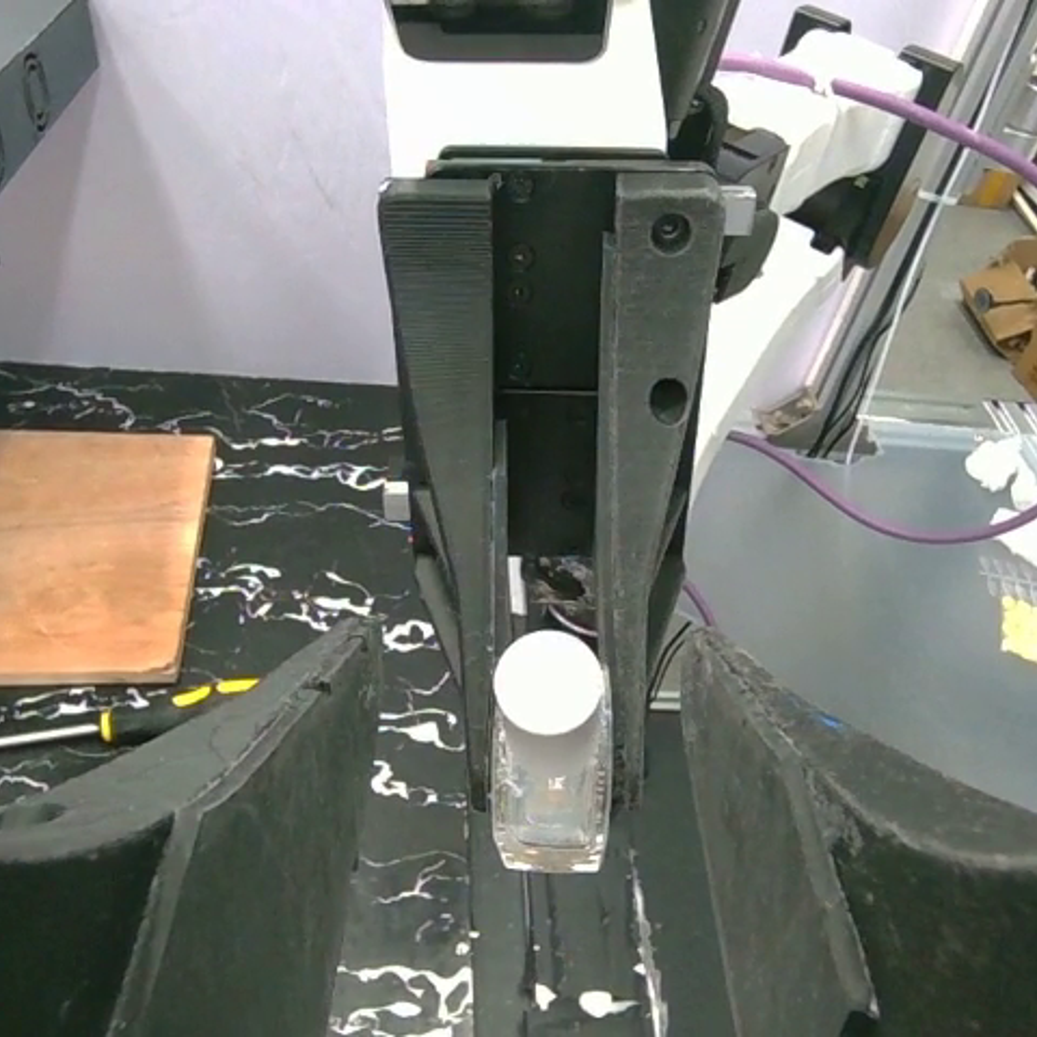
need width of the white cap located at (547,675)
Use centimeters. It's about 1.6 centimetres across.
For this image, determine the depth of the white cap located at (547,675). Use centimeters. Close to 13.4 centimetres.
